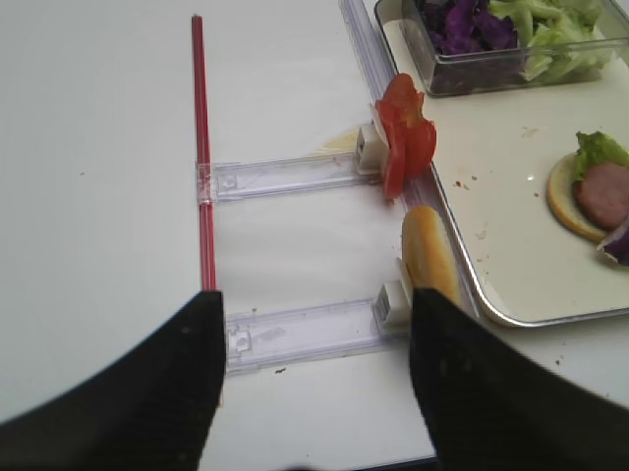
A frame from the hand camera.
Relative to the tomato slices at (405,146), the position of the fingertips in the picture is lower.
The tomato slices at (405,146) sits 22.7 cm from the gripper's fingertips.
